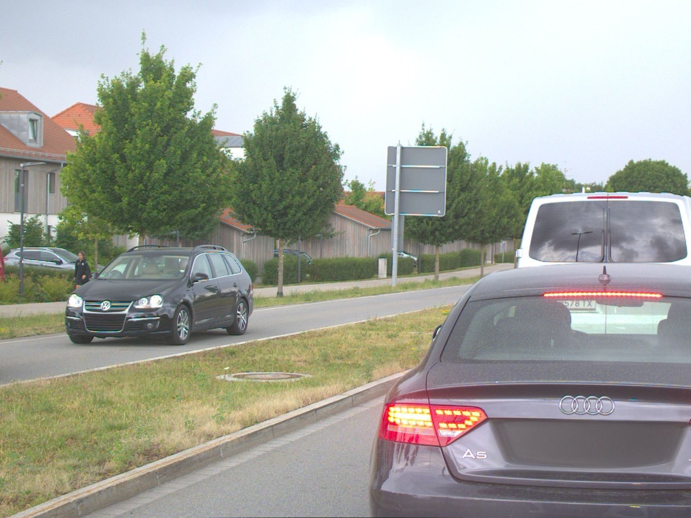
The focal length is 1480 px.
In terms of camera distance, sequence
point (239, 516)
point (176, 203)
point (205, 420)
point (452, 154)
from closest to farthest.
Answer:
point (239, 516), point (205, 420), point (176, 203), point (452, 154)

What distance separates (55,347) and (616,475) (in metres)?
16.7

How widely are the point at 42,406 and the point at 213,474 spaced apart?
126 inches

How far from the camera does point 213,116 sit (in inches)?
1520

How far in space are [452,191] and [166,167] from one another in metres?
24.0

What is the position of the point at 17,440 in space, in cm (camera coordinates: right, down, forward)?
(-234, 129, 1053)

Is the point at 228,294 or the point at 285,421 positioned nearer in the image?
the point at 285,421

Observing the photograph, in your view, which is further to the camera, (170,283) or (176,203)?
(176,203)

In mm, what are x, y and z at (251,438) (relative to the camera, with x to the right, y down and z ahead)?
(-680, 1294, 10703)

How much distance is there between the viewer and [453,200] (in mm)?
60507

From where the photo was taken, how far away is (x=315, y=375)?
16373 mm

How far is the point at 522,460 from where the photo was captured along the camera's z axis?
4978mm

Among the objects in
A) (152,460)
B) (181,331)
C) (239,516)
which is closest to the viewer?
(239,516)

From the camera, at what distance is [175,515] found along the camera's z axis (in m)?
8.32

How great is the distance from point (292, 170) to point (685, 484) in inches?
1793

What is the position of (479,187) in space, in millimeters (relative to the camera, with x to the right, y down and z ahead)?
(6564, -3463, 72888)

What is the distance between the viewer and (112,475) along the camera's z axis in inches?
356

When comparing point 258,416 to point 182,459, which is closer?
point 182,459

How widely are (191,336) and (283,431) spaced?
34.3 feet

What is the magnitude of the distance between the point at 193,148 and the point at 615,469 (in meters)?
33.5

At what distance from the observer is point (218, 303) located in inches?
891

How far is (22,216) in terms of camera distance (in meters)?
75.6

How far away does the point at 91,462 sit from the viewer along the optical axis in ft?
31.1
